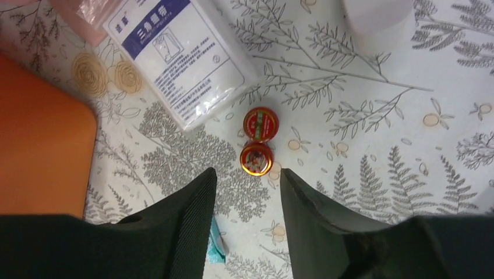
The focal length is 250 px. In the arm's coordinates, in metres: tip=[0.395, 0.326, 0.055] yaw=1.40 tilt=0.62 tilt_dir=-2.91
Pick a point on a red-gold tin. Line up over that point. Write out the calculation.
Red-gold tin: pixel (261, 123)
Spot straight below the gripper: (264, 150)
Offset right in the picture ~ -0.002 m
Offset up in the picture ~ 0.021 m
Picture right, in the arm's axes = (cos(yaw), sin(yaw)) = (cos(1.40), sin(1.40)) = (0.170, 0.985)
Picture up, in the arm's axes = (-sin(yaw), cos(yaw)) = (-0.985, 0.170)
Move = offset right * picture right + offset up * picture up = -0.002 * (0.170, 0.985) + 0.021 * (-0.985, 0.170) = (-0.021, 0.002) m
Goal = tip + move = (0.395, 0.326) + (-0.021, 0.002) = (0.374, 0.328) m
Distance to move = sqrt((-0.021)**2 + 0.002**2) = 0.021 m
Lined up to begin with (within 0.02 m)? 0.021 >= 0.02, so no
